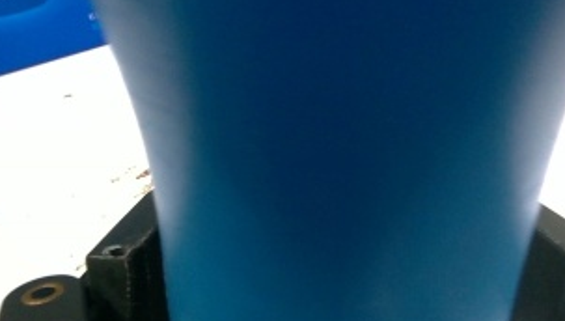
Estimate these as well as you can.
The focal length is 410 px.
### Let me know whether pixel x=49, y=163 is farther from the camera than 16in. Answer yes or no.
no

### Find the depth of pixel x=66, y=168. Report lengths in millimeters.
about 237mm

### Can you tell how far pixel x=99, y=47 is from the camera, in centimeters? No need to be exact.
about 41cm

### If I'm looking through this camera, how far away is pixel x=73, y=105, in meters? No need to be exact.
about 0.30m

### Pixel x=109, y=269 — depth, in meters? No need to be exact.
about 0.07m

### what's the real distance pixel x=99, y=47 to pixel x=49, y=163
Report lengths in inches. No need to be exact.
about 8in

